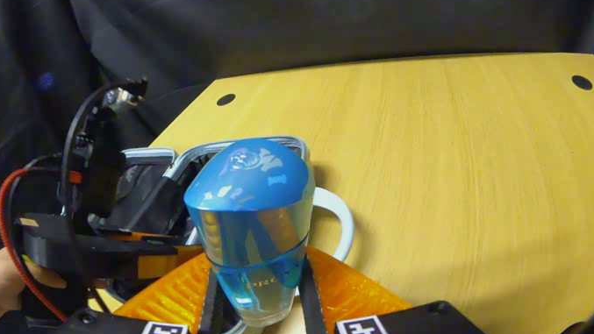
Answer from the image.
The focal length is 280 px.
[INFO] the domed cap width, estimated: 36 millimeters.
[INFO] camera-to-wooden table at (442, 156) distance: 359 millimeters.
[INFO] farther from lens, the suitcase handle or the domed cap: The suitcase handle.
